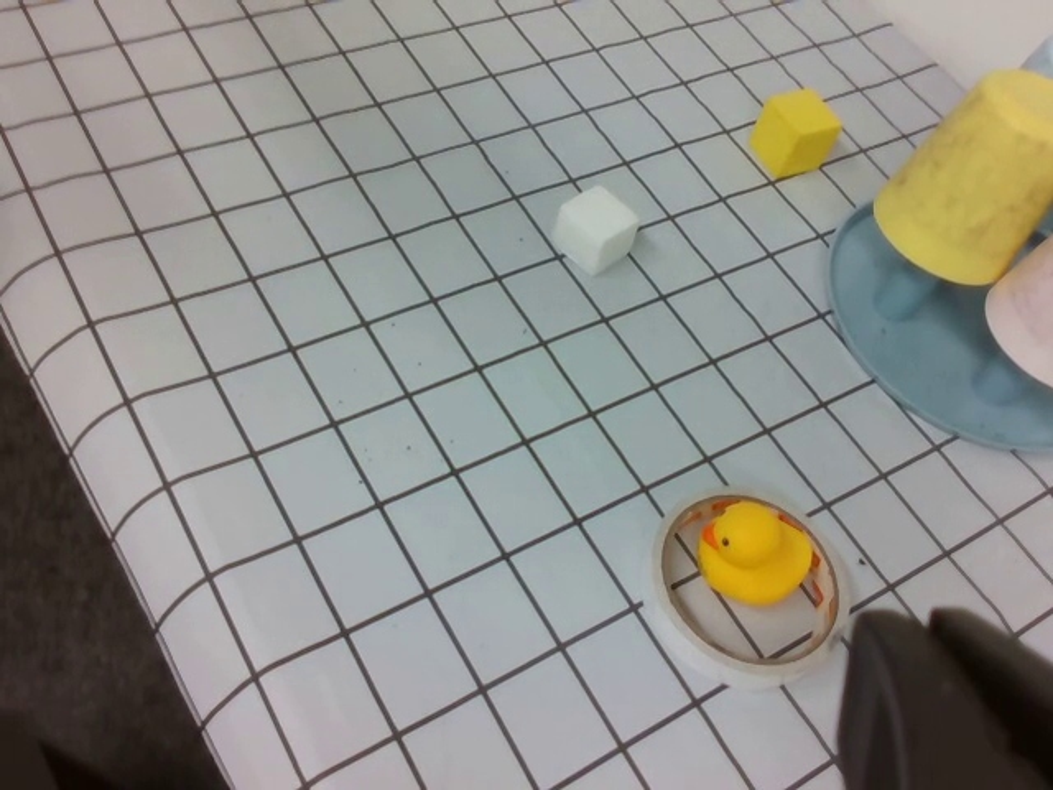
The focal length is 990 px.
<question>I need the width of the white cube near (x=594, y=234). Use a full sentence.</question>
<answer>From the image, the width of the white cube near (x=594, y=234) is estimated at 4.1cm.</answer>
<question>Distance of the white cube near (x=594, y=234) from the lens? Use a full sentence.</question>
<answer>The white cube near (x=594, y=234) is at a depth of 50.1cm.</answer>
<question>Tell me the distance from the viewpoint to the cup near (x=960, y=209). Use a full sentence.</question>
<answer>From the lens, the cup near (x=960, y=209) is about 45.1cm away.</answer>
